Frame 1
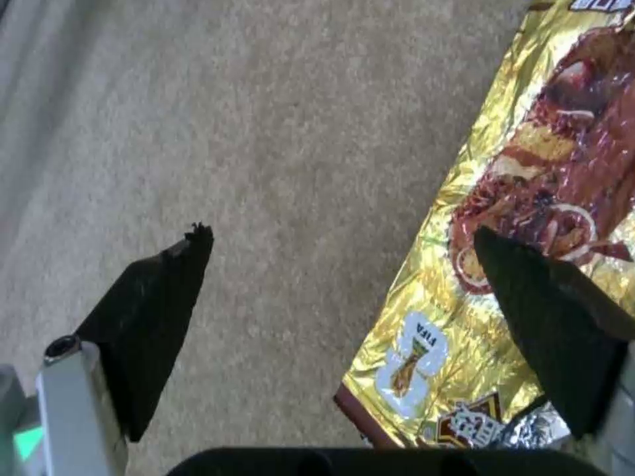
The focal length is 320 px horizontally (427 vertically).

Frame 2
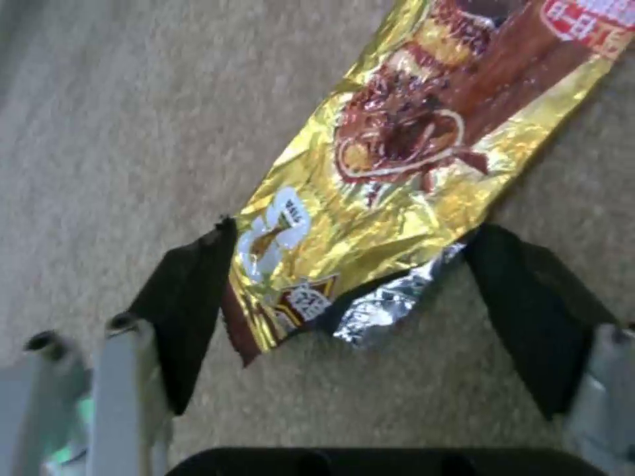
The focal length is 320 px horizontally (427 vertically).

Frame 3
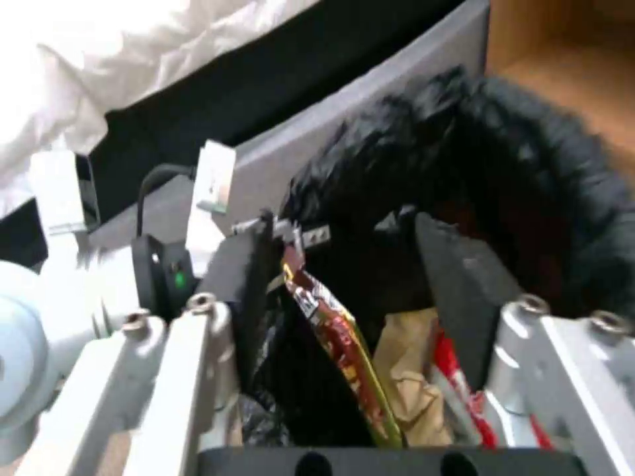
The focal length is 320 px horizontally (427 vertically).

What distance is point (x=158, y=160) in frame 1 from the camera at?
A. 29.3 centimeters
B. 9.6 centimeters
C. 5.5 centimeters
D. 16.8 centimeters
A

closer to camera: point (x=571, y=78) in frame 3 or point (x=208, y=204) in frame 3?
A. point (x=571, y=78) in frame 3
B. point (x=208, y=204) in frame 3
B

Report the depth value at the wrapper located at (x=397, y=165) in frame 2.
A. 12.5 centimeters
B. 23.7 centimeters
A

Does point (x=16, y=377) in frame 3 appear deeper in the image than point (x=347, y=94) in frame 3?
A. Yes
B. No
B

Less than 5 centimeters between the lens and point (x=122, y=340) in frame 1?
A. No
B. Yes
A

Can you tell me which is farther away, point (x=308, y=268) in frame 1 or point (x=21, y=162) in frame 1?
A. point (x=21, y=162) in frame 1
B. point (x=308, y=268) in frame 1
A

